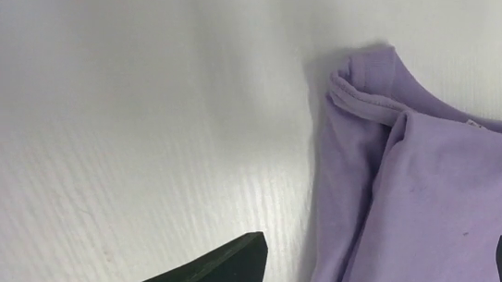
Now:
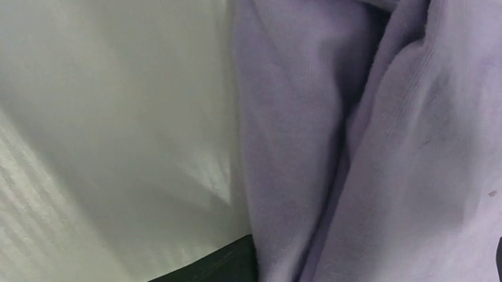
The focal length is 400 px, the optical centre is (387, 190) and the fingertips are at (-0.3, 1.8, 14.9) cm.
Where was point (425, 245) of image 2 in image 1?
[420, 262]
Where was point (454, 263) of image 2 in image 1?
out of view
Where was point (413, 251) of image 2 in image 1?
[411, 265]
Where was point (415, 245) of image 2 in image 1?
[412, 261]
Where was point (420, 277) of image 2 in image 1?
out of view
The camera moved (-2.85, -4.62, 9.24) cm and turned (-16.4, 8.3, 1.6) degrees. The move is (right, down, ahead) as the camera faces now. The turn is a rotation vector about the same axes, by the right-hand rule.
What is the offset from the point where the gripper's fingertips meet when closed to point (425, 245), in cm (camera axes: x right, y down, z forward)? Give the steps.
Same point in image 1: (420, 262)
Lens distortion: small
Without the rotation = (420, 262) rotated by (16.4, -8.3, -1.6) degrees = (362, 146)
Shift in y = 146 − 245 = -99 px
Pixels from centre = 146 − 190 = -44 px
Depth = (focal length × move down − pixels from centre × move ahead) ÷ shift = (400 × (-4.62) − (-44) × 9.24) ÷ (-99) = (-1848 − (-406.56)) ÷ (-99) = -1441.44 ÷ (-99) = 14.6 cm
Right of the camera = (x − centre x) × depth ÷ focal length = (425 − 387) × 14.6 ÷ 400 = 1.4 cm
Down from the camera = (y − centre y) × depth ÷ focal length = (245 − 190) × 14.6 ÷ 400 = 2.0 cm
Offset = (right, down, depth) − fingertips = (1.4, 2.0, 14.6) − (-0.3, 1.8, 14.9) = (1.7, 0.2, -0.3) cm
Between the fingers? yes
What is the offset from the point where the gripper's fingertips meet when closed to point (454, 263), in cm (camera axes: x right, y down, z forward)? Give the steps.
Same point in image 1: out of view, so can't triangulate
Depth by eye ≈ 17.1 cm
Right of the camera = (x − centre x) × depth ÷ focal length = (454 − 387) × 17.1 ÷ 400 = 2.9 cm
Down from the camera = (y − centre y) × depth ÷ focal length = (263 − 190) × 17.1 ÷ 400 = 3.1 cm
Offset = (right, down, depth) − fingertips = (2.9, 3.1, 17.1) − (-0.3, 1.8, 14.9) = (3.2, 1.3, 2.2) cm
Between the fingers? no
